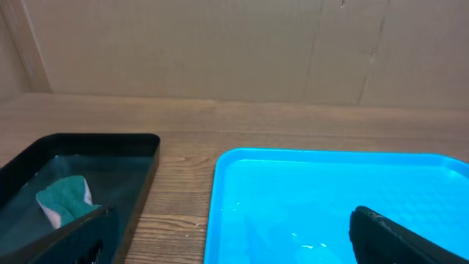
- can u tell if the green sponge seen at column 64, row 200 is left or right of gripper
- left
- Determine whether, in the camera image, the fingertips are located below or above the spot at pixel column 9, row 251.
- above
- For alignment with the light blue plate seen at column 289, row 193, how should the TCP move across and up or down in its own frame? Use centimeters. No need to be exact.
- 8cm right; 15cm down
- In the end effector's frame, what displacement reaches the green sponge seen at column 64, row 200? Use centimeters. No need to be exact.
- 20cm left; 12cm down; 14cm forward
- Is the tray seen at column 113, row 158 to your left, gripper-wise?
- yes
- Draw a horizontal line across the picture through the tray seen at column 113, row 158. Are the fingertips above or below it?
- below
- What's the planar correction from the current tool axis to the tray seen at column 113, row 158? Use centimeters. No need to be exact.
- 20cm left; 14cm down
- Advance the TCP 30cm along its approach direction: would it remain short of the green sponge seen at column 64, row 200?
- no
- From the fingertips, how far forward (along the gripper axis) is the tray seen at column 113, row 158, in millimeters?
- approximately 260mm
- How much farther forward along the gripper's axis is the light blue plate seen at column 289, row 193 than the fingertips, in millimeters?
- approximately 191mm
